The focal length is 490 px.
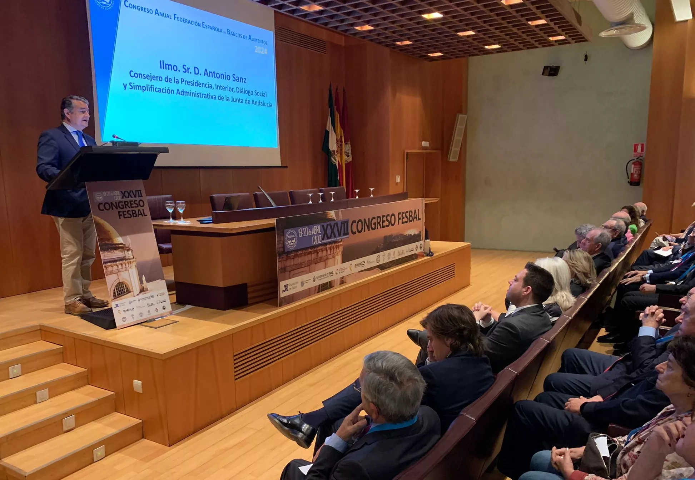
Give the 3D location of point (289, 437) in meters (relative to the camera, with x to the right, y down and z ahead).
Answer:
(-0.26, 0.87, 2.17)

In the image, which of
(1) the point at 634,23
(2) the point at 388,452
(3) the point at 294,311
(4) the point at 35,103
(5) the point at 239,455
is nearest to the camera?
(2) the point at 388,452

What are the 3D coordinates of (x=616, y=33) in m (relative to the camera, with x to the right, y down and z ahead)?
(3.13, -2.40, 5.74)

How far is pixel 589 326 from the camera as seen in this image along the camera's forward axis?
356 centimetres

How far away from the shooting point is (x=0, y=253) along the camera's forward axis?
424 cm

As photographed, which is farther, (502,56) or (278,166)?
(502,56)

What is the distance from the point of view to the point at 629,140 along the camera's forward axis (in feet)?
26.3

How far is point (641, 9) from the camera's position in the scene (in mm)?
6797

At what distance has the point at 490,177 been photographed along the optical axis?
9312 mm

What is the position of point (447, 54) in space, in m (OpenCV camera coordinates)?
(1.65, -3.07, 8.15)

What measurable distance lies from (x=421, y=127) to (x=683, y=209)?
13.7ft

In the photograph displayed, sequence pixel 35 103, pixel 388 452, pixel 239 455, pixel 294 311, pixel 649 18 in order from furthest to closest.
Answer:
pixel 649 18
pixel 35 103
pixel 294 311
pixel 239 455
pixel 388 452

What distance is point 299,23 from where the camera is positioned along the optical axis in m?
7.18

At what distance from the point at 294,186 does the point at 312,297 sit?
3778 mm

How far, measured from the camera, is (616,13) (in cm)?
611

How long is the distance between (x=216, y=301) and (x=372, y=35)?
4.92m

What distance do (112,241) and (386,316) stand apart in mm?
2675

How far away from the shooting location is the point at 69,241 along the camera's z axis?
3.32 metres

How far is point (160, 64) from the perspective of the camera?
16.8 ft

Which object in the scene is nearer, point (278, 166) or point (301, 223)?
point (301, 223)

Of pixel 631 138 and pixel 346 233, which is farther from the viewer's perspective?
pixel 631 138

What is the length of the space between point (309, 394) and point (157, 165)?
10.4 feet

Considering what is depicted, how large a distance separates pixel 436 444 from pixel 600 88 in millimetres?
8314
